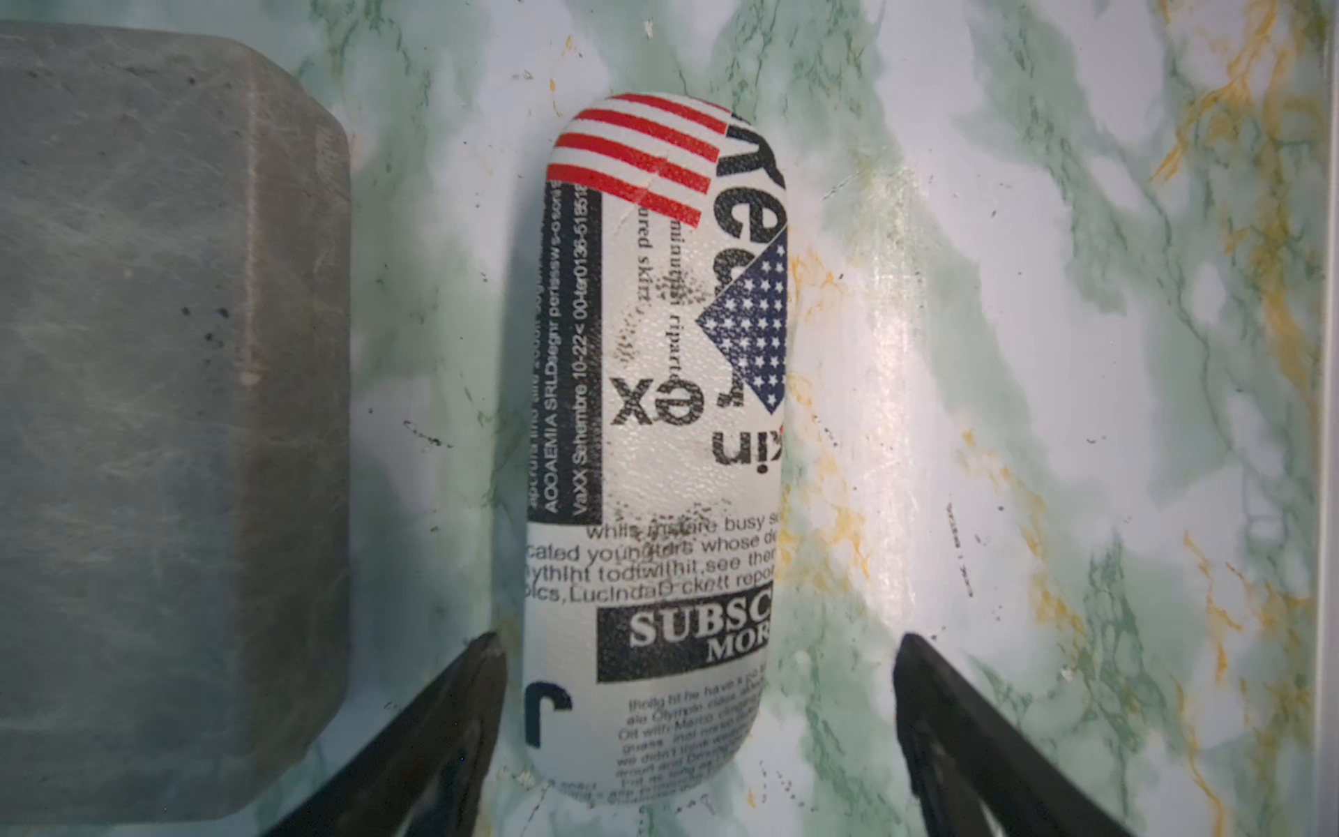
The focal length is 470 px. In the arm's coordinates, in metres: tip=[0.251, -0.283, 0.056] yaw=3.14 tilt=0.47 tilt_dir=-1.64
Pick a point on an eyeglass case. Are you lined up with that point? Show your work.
Eyeglass case: at (651, 449)
Where the gripper would land: (691, 634)
Error right in the picture ≈ -0.008 m
Error up in the picture ≈ 0.039 m
Picture right, in the arm's axes = (cos(yaw), sin(yaw)) = (cos(3.14), sin(3.14)) = (-1.000, 0.002)
Picture up, in the arm's axes = (-sin(yaw), cos(yaw)) = (-0.002, -1.000)
Move = error right · picture right + error up · picture up = -0.008 · (-1.000, 0.002) + 0.039 · (-0.002, -1.000) = (0.008, -0.039) m
Target = tip + move = (0.251, -0.283) + (0.008, -0.039) = (0.259, -0.322) m
Length of the move = √(0.008² + (-0.039)²) = 0.040 m
Lined up (within 0.02 m)? 0.040 ≥ 0.02, so no
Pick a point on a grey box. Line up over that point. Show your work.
Grey box: at (160, 406)
Where the gripper would land: (691, 634)
Error right in the picture ≈ -0.112 m
Error up in the picture ≈ 0.049 m
Picture right, in the arm's axes = (cos(yaw), sin(yaw)) = (cos(3.14), sin(3.14)) = (-1.000, 0.002)
Picture up, in the arm's axes = (-sin(yaw), cos(yaw)) = (-0.002, -1.000)
Move = error right · picture right + error up · picture up = -0.112 · (-1.000, 0.002) + 0.049 · (-0.002, -1.000) = (0.112, -0.049) m
Target = tip + move = (0.251, -0.283) + (0.112, -0.049) = (0.363, -0.332) m
Length of the move = √(0.112² + (-0.049)²) = 0.122 m
Lined up already (within 0.02 m)? 0.122 ≥ 0.02, so no
